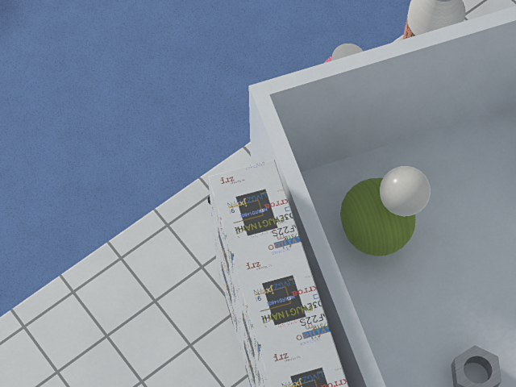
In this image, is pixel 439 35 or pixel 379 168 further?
pixel 379 168

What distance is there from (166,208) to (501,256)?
316 millimetres

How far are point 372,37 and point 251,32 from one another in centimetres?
23.1

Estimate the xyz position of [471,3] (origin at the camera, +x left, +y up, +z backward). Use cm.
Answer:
(-22.0, 19.6, -118.8)

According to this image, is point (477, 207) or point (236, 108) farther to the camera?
point (236, 108)

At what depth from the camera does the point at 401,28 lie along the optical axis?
218.9 centimetres

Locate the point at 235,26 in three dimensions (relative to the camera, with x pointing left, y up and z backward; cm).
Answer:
(4.4, 31.8, -219.3)

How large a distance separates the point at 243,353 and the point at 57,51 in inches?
51.10

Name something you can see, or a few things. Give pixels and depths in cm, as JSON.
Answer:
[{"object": "ball", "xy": [405, 191], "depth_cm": 97.3}]

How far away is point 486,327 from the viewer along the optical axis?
1.036 meters

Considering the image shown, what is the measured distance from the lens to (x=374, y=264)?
1.062m

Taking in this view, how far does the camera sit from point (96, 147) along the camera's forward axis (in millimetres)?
2084

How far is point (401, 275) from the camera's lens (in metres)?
1.057

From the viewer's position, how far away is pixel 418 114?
1075 mm

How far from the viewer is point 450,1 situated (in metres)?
1.020

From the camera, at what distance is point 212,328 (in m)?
1.041

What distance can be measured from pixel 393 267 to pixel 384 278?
0.046ft

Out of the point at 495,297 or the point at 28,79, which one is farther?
the point at 28,79
